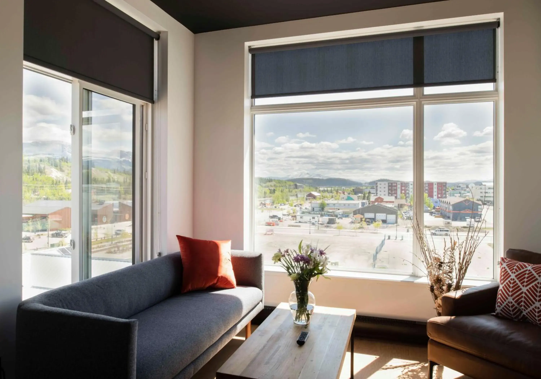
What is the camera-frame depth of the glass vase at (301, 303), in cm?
252.1
